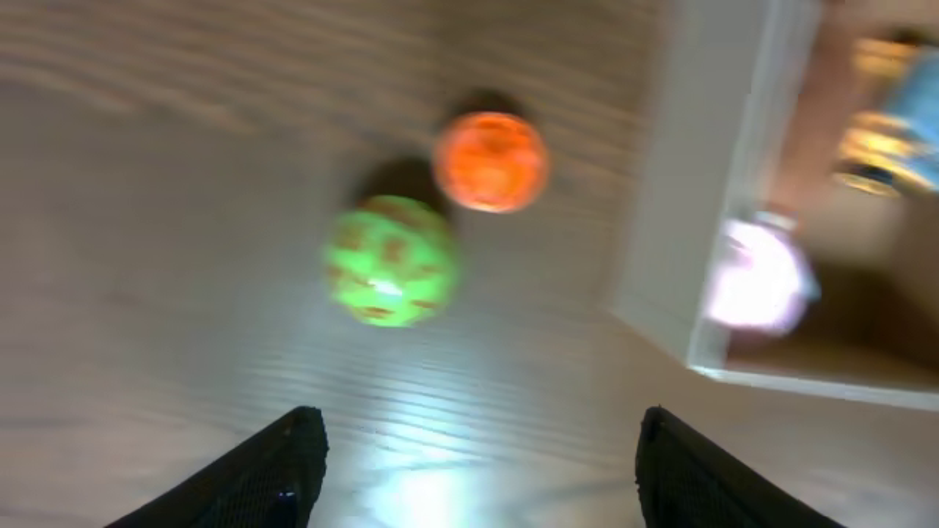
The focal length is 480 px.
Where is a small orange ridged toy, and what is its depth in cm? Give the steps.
Position in the image: (490, 169)
Edge pixels: (487, 211), (496, 112)
Apparent span = √((496 − 487)² + (211 − 112)²) = 99 px
Real span ≈ 5.2 cm
Depth = focal length × real span ÷ apparent span = 480 × 5.2 ÷ 99 = 25.2 cm
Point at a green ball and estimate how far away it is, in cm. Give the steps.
Position in the image: (392, 247)
Edge pixels: (326, 261), (455, 261)
Apparent span = 455 − 326 = 129 px
Real span ≈ 6.2 cm
Depth = focal length × real span ÷ apparent span = 480 × 6.2 ÷ 129 = 23.1 cm
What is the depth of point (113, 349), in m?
0.271
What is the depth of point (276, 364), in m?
0.284
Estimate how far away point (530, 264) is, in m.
0.291
